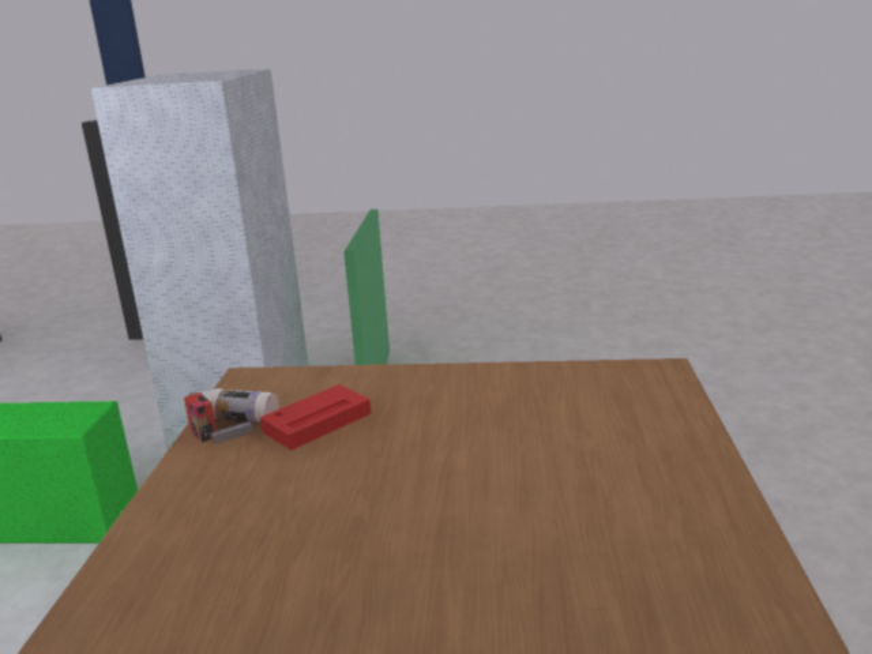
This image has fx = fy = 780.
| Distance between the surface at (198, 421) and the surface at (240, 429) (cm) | 6 |
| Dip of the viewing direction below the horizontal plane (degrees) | 22 |
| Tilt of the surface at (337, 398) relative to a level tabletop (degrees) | 4 |
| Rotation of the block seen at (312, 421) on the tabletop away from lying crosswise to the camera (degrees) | 43 |
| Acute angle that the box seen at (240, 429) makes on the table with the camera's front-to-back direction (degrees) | 60 |
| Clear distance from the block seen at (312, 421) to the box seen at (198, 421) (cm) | 6 |
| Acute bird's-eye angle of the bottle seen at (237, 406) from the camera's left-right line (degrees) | 14 |
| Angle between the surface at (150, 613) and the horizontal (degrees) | 0 |
